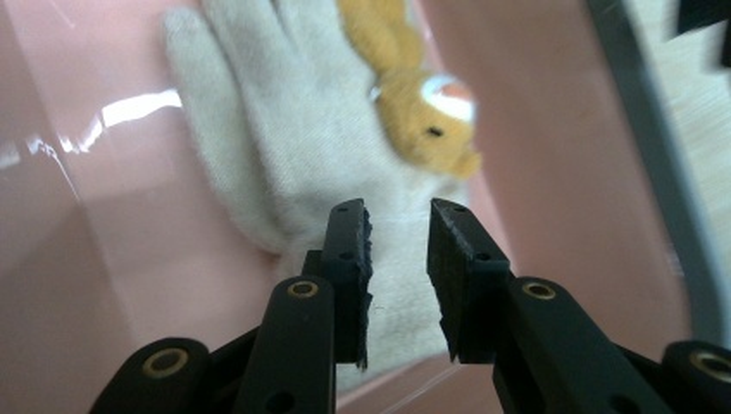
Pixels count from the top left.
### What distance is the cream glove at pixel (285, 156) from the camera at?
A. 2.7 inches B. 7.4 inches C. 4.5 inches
C. 4.5 inches

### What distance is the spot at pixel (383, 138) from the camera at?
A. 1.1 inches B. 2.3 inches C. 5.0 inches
C. 5.0 inches

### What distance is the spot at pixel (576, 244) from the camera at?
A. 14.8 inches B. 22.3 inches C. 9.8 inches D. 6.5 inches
D. 6.5 inches

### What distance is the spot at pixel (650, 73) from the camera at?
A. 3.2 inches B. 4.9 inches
B. 4.9 inches

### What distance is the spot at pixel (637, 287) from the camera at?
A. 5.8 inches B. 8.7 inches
A. 5.8 inches

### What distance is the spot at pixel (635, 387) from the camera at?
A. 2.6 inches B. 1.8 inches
B. 1.8 inches

